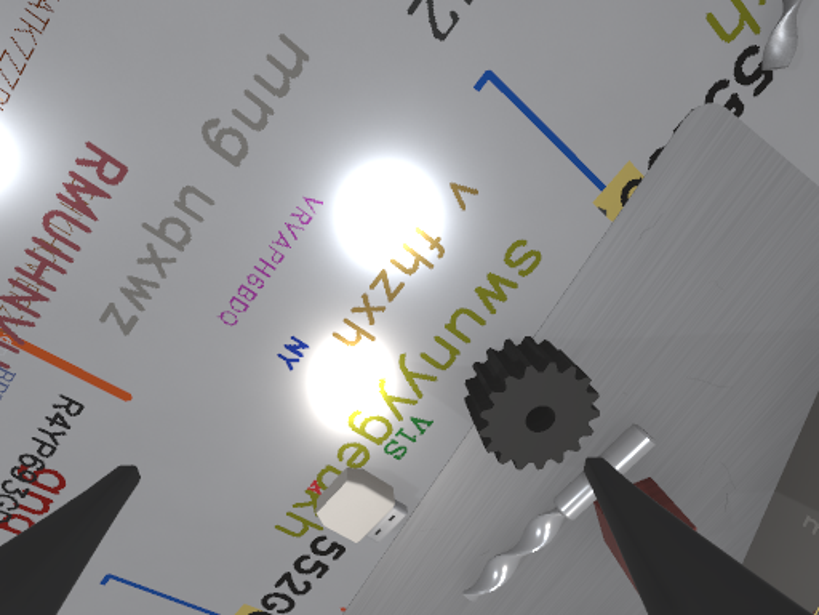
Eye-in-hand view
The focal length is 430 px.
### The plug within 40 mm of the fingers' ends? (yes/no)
No

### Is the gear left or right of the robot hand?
Right

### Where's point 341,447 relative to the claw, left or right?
Left

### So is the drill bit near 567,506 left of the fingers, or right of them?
Right

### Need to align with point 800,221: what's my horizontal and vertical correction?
161 mm right, then 34 mm up

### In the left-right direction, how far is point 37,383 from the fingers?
117 mm left

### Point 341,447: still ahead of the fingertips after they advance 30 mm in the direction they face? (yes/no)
Yes

